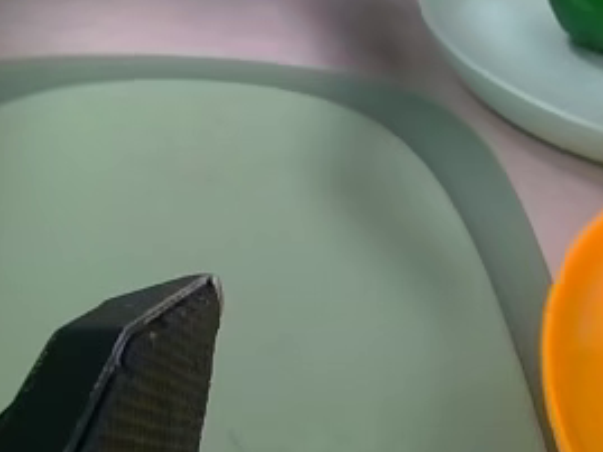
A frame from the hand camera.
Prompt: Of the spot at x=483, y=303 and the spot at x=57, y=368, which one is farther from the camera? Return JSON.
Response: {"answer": "spot at x=483, y=303"}

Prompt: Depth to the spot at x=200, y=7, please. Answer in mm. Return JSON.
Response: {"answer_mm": 358}

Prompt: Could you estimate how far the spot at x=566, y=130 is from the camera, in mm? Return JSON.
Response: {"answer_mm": 276}

